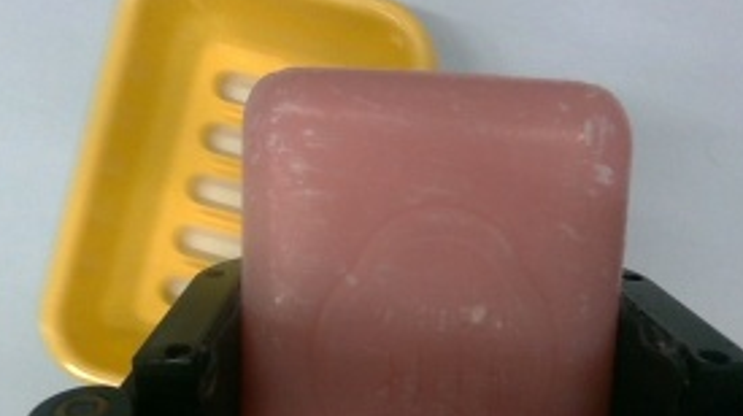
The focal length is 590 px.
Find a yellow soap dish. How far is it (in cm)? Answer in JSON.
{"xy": [228, 20], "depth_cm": 18.1}
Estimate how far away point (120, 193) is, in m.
0.180
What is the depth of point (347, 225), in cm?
6.6
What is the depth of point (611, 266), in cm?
6.9
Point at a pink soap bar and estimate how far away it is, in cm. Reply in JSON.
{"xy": [439, 182], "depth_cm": 6.5}
